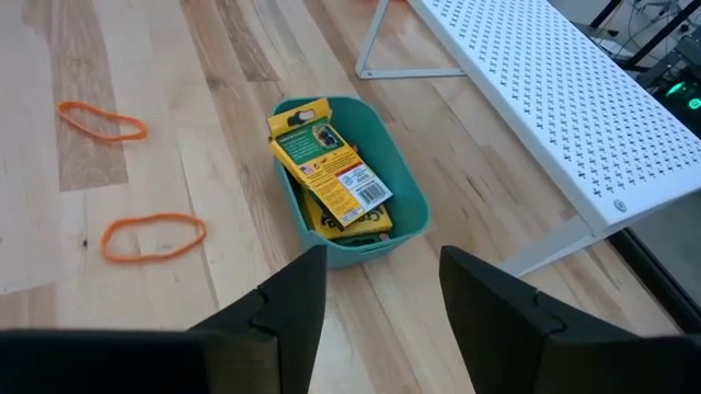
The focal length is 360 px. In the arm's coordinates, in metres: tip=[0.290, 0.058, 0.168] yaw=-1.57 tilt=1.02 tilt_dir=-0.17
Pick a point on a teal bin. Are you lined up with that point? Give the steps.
Teal bin: pixel (356, 120)
Going straight down, the gripper lands at: (295, 376)
Error right in the picture ≈ 0.032 m
Error up in the picture ≈ 0.226 m
Picture right, in the arm's axes = (cos(yaw), sin(yaw)) = (cos(-1.57), sin(-1.57)) = (0.001, -1.000)
Picture up, in the arm's axes = (-sin(yaw), cos(yaw)) = (1.000, 0.001)
Move = error right × picture right + error up × picture up = 0.032 × (0.001, -1.000) + 0.226 × (1.000, 0.001) = (0.226, -0.032) m
Target = tip + move = (0.290, 0.058) + (0.226, -0.032) = (0.516, 0.026) m
Length of the move = √(0.226² + (-0.032)²) = 0.228 m
Lined up (within 0.02 m)? 0.228 ≥ 0.02, so no
